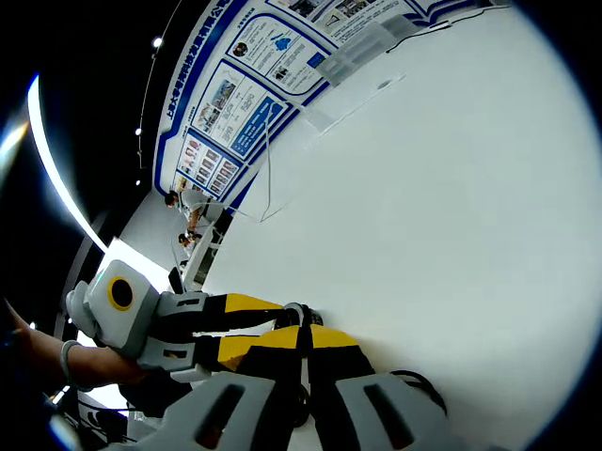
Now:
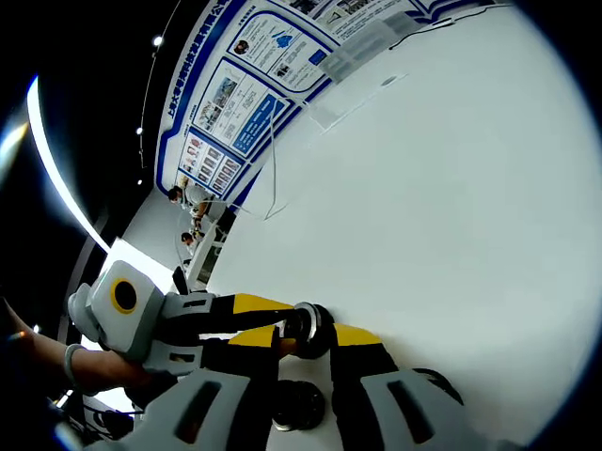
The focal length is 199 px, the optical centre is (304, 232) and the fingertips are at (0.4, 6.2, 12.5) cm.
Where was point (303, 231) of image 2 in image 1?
[295, 233]
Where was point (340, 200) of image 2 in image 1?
[332, 203]
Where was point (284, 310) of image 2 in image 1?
[274, 310]
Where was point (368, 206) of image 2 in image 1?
[358, 208]
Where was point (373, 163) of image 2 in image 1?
[365, 166]
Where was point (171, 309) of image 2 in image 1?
[166, 307]
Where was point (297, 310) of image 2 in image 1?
[287, 310]
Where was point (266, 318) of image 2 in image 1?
[256, 317]
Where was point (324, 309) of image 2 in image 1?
[310, 309]
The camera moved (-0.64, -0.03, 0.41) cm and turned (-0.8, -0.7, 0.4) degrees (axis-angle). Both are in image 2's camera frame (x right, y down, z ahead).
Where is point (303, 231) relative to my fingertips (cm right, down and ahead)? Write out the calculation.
Match in image 1: (295, 233)
Lens distortion: small
Without the rotation = (295, 233) rotated by (0.8, 0.7, -0.4) degrees = (297, 230)
Parallax in x = 297 - 303 = -6 px, too small to triangulate
Estimated depth: about 24.8 cm
Right of the camera = (x - centre x) * depth / focal length = (303 - 304) * 24.8 / 199 = -0.1 cm
Down from the camera = (y - centre y) * depth / focal length = (231 - 232) * 24.8 / 199 = -0.1 cm
Offset = (right, down, depth) - fingertips = (-0.1, -0.1, 24.8) - (0.4, 6.2, 12.5) = (-0.5, -6.3, 12.3) cm
Between the fingers? no
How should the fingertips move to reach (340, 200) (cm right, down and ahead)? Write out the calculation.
Match in image 1: (332, 203)
Lens distortion: small
Without the rotation = (332, 203) rotated by (0.8, 0.7, -0.4) degrees = (334, 200)
Parallax in x = 334 - 340 = -6 px, too small to triangulate
Estimated depth: about 21.5 cm
Right of the camera = (x - centre x) * depth / focal length = (340 - 304) * 21.5 / 199 = 3.9 cm
Down from the camera = (y - centre y) * depth / focal length = (200 - 232) * 21.5 / 199 = -3.5 cm
Offset = (right, down, depth) - fingertips = (3.9, -3.5, 21.5) - (0.4, 6.2, 12.5) = (3.5, -9.7, 9.0) cm
Between the fingers? no
